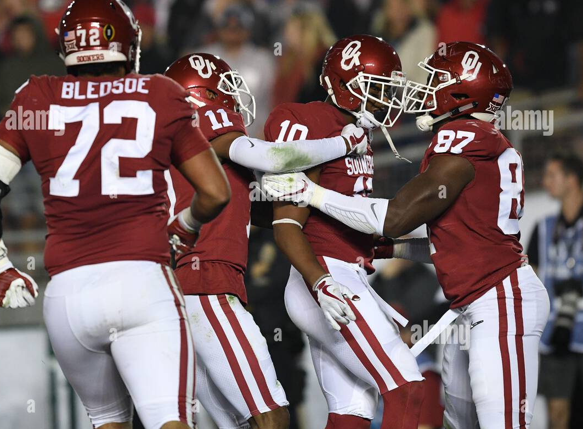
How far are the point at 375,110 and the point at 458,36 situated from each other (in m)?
9.24

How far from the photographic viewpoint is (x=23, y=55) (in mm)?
17783

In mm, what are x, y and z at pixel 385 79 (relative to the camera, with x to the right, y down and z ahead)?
(435, -620, 8754)

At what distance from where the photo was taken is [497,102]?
8664 millimetres

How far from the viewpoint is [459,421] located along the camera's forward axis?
337 inches

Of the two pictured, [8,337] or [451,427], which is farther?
[8,337]

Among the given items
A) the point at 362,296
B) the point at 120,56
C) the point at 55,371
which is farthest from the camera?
the point at 55,371

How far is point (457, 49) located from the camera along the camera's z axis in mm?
8772

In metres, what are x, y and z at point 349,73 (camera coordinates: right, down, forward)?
(0.27, -0.65, 8.75)

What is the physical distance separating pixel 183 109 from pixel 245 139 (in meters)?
1.63

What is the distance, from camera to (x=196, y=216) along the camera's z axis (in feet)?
23.6

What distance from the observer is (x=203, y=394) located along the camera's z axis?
8754 millimetres

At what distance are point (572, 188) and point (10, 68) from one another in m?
5.63

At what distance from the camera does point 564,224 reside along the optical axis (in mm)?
15351

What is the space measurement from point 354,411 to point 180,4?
37.3 ft

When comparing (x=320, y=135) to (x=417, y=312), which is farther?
(x=417, y=312)

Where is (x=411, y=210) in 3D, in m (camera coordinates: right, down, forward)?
(0.51, -0.02, 8.09)

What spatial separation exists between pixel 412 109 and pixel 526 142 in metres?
7.38

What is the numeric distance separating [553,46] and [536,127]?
4.31 ft

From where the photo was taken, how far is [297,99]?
58.7ft

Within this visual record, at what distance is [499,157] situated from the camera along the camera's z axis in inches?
328

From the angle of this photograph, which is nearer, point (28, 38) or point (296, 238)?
point (296, 238)

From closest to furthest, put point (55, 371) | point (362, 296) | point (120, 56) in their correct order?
point (120, 56), point (362, 296), point (55, 371)
